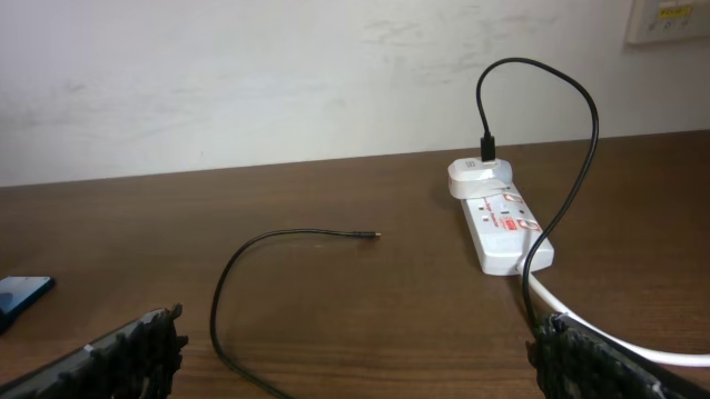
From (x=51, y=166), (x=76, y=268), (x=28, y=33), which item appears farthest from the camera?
(x=51, y=166)

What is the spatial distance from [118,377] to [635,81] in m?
0.691

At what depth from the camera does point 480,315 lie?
30.6 cm

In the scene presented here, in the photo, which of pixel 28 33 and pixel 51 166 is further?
pixel 51 166

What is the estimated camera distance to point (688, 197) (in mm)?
417

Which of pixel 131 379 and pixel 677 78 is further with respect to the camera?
pixel 677 78

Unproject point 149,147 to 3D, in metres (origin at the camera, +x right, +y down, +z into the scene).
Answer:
(-0.374, -0.095, 0.652)

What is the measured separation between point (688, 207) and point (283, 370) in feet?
1.509

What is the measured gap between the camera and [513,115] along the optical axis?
0.576 metres

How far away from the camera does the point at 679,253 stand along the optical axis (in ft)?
1.114

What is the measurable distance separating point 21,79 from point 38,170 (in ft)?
0.591

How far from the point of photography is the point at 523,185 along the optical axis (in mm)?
483

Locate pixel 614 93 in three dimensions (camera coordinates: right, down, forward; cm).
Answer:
(39.5, -16.1, 54.7)

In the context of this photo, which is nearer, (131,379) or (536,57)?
(131,379)

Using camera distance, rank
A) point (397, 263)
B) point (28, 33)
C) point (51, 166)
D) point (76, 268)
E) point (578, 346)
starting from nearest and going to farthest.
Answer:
point (578, 346), point (397, 263), point (76, 268), point (28, 33), point (51, 166)

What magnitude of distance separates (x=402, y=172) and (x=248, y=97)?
0.921 feet

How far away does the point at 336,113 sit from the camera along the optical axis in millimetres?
595

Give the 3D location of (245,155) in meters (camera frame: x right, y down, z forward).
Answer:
(-0.196, -0.080, 0.644)

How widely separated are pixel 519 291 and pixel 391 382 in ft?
0.475

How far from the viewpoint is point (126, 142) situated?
0.651 meters

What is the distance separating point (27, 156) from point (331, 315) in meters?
0.727

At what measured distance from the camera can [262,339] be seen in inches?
12.24

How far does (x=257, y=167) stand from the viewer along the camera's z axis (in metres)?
0.649
